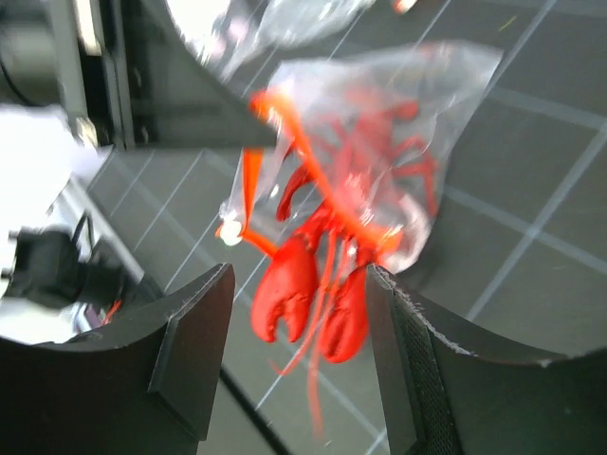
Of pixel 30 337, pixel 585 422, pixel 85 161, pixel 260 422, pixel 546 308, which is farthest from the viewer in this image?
pixel 85 161

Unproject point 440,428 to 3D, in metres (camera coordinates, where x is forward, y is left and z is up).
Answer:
(0.070, -0.026, -0.039)

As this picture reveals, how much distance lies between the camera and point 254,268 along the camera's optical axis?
433 mm

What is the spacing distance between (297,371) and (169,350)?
12.31 inches

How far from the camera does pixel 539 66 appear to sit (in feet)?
1.132

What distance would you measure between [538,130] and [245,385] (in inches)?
14.85

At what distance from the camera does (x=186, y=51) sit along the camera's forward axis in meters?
0.194

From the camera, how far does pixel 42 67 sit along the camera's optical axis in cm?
18.1

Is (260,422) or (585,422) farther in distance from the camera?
(260,422)

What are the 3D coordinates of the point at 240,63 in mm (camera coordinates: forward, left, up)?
(543, 95, 240)

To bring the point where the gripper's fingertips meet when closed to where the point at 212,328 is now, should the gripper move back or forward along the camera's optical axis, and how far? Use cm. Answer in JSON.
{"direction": "back", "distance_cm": 3.4}

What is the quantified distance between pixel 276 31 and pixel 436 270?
0.411 metres

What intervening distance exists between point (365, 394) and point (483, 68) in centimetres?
33.6

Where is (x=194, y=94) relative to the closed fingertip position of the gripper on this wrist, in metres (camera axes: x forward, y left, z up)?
(0.053, 0.057, 0.091)

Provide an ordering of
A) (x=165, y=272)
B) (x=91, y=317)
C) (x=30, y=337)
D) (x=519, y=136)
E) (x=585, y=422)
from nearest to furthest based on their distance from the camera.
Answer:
(x=585, y=422) < (x=519, y=136) < (x=165, y=272) < (x=91, y=317) < (x=30, y=337)

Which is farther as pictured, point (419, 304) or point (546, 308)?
point (546, 308)

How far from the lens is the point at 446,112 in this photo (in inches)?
14.40

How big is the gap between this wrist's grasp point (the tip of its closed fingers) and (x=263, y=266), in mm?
283

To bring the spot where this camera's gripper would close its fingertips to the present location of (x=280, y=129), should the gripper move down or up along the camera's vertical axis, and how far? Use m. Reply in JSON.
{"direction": "up", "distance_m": 0.074}

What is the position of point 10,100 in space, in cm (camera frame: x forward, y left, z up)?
(19.1, 15.3, 6.6)

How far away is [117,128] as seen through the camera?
7.50 inches

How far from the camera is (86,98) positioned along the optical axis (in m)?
0.183

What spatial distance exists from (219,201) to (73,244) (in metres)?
0.187

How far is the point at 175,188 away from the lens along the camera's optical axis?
0.550 meters

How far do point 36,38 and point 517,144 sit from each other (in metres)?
0.357

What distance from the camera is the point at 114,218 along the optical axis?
1.978 feet
